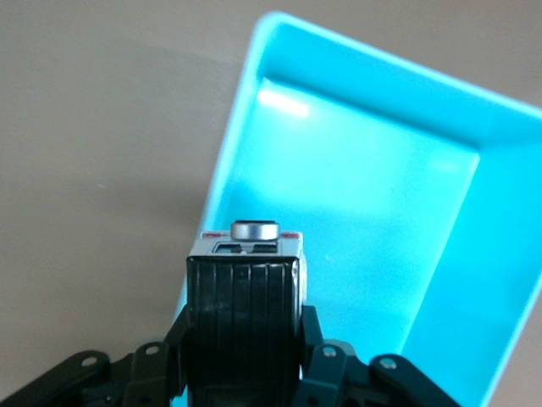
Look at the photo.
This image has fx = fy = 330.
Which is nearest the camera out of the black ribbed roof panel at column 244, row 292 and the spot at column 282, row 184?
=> the black ribbed roof panel at column 244, row 292
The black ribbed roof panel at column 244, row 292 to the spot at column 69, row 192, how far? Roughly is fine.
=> approximately 23 centimetres
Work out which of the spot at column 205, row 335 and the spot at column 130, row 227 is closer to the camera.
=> the spot at column 205, row 335
